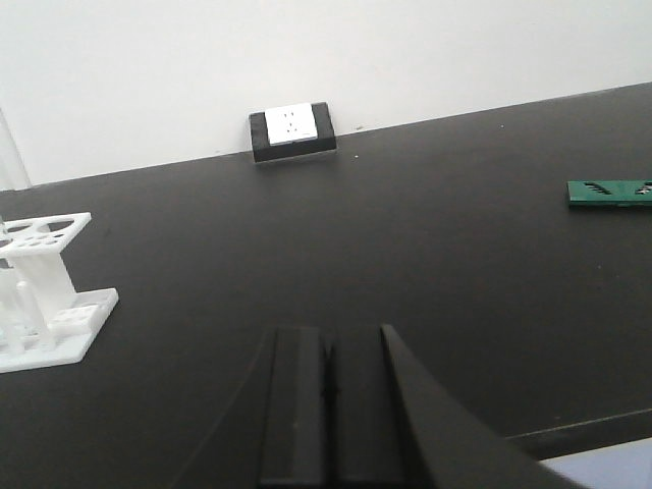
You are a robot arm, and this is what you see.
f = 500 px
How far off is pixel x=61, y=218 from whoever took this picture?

Maybe 46.1 centimetres.

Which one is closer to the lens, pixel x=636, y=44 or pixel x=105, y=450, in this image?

Pixel x=105, y=450 is nearer.

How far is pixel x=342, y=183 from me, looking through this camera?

Around 71.3 centimetres.

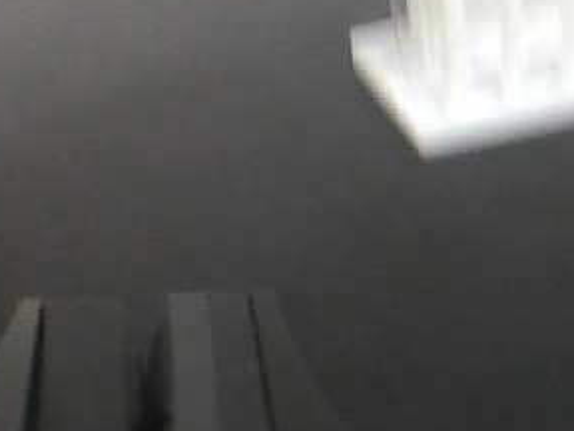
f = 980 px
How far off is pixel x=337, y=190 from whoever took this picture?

Maybe 44.2 centimetres.

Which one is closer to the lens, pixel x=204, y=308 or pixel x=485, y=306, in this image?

Pixel x=204, y=308 is nearer.

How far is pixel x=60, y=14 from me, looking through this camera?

Around 64.8 centimetres.

